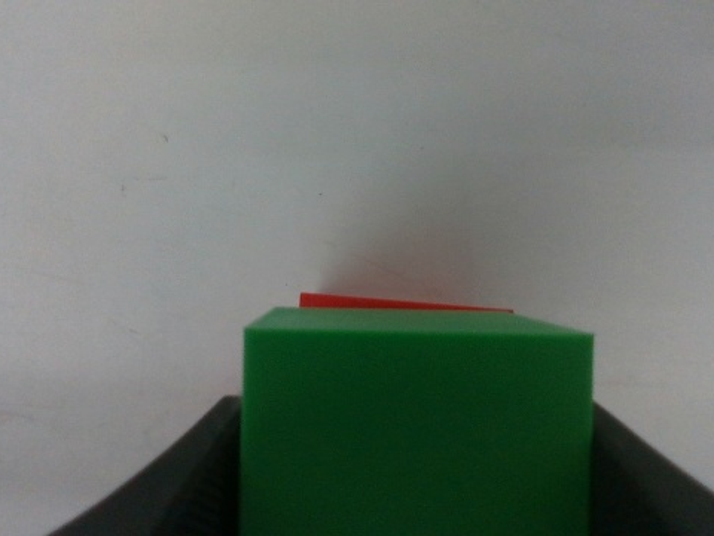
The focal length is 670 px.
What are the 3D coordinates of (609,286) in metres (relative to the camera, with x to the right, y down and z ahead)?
(0.078, 0.006, 0.208)

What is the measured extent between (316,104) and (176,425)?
4.18 inches

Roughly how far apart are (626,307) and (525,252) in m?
0.035

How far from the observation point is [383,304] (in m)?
0.204

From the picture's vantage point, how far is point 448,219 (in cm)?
20.8

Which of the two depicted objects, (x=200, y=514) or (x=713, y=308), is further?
(x=713, y=308)

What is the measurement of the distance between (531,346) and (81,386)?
14.8cm

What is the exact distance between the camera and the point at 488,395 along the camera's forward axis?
107mm

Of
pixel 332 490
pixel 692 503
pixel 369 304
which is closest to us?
pixel 692 503

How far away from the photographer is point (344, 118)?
208 millimetres

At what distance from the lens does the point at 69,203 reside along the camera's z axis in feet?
0.674

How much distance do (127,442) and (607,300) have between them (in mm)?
152

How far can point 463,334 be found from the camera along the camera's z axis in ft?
0.356

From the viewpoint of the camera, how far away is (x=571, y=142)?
0.690ft

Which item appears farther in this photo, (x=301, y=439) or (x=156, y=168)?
(x=156, y=168)

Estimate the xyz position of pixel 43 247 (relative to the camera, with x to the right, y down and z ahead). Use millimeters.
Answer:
(-94, -6, 205)

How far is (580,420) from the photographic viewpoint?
10.5 cm
